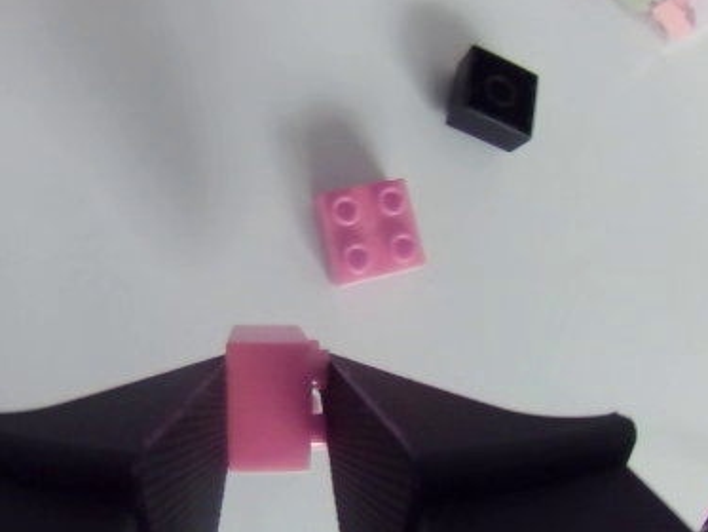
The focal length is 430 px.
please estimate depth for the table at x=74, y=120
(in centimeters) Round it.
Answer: 15 centimetres
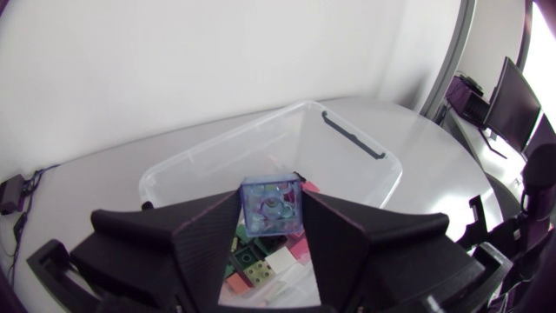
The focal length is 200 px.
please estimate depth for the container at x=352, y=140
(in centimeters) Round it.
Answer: 28 centimetres
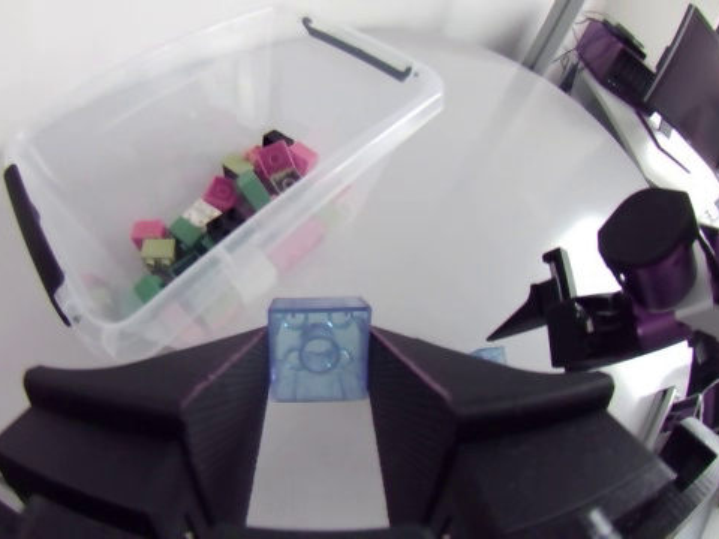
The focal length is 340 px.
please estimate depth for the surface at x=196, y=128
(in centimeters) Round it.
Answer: 27 centimetres
